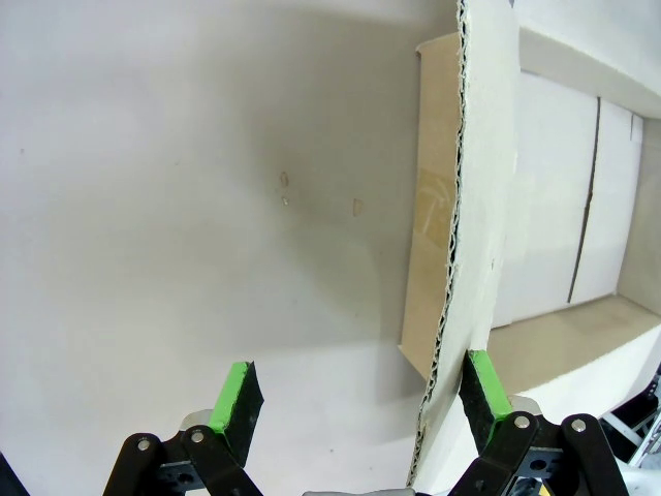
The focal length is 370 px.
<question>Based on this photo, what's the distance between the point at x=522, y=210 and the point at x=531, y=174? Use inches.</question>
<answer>about 1.3 in</answer>
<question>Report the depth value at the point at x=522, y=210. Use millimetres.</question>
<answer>about 305 mm</answer>
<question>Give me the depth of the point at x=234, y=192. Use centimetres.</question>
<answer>about 23.5 cm</answer>
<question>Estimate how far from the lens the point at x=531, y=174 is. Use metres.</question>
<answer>about 0.296 m</answer>
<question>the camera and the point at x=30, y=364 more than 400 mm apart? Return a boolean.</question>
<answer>false</answer>
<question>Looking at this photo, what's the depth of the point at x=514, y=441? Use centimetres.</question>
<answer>about 8.5 cm</answer>
